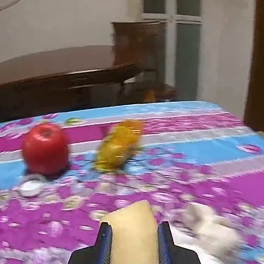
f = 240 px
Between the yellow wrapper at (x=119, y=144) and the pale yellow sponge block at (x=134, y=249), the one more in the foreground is the pale yellow sponge block.
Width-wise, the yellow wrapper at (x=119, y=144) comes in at 51 mm.
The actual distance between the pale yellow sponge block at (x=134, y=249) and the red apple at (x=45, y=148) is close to 256 mm.
